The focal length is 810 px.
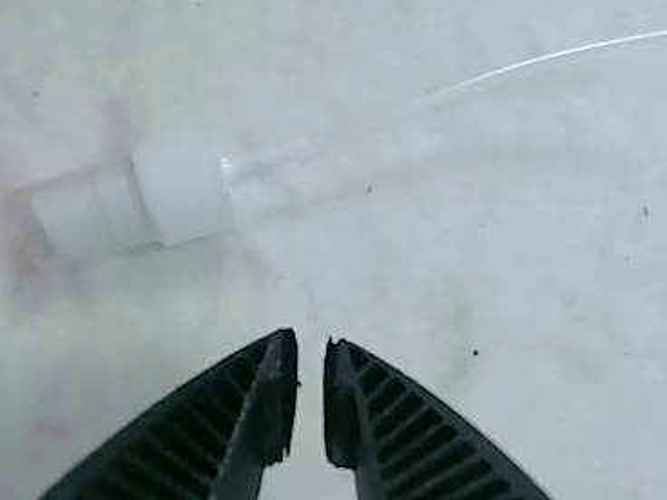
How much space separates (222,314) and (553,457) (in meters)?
0.085

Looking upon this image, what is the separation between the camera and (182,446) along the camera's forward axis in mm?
111

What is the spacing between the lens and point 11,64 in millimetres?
216

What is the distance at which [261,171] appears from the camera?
20.8cm

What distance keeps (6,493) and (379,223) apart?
4.19 inches

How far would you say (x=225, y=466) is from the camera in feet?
0.354

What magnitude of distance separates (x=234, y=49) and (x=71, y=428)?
105 millimetres

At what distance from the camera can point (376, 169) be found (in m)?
0.210

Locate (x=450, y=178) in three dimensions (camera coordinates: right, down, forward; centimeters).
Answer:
(3.0, -1.8, 21.0)

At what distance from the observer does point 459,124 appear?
0.215 meters

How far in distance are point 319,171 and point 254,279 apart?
0.033 m

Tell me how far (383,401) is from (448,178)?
100 mm

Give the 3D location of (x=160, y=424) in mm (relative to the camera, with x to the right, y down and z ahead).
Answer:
(-24, 24, 113)

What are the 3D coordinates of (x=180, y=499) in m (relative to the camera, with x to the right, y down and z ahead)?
(-0.019, 0.031, 0.100)

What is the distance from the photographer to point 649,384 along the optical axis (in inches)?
7.55

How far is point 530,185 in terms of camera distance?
210mm

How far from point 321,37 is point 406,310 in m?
0.078

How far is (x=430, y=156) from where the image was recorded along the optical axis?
21.2 cm
